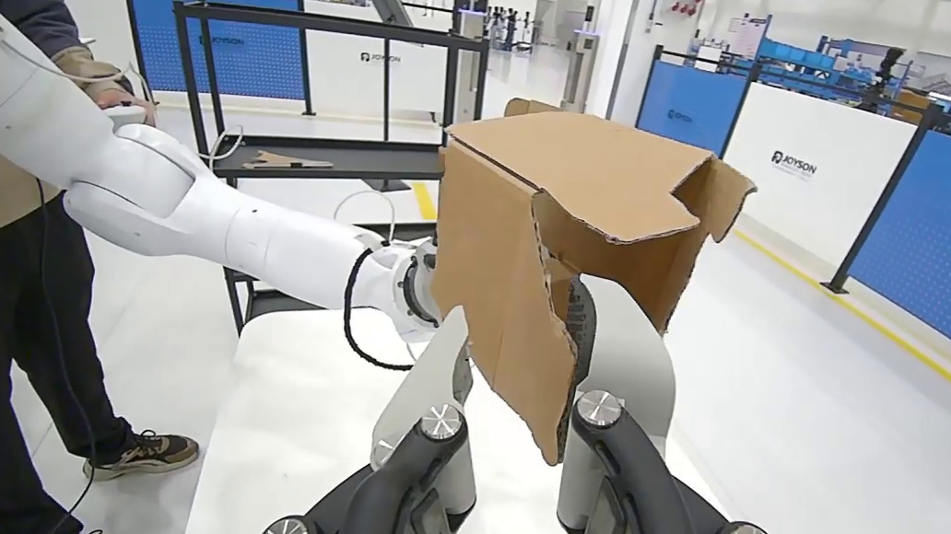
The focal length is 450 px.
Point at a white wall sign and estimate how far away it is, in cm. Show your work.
Location: (818, 161)
Edge pixels: (767, 227), (835, 103)
Apparent size = √((835 - 767)² + (227 - 103)²) = 141 px
Physical size ≈ 81.7 cm
Depth = focal length × physical size / apparent size = 450 × 81.7 / 141 = 260.7 cm
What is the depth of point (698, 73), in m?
3.239
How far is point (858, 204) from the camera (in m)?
2.489
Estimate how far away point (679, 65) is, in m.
3.429
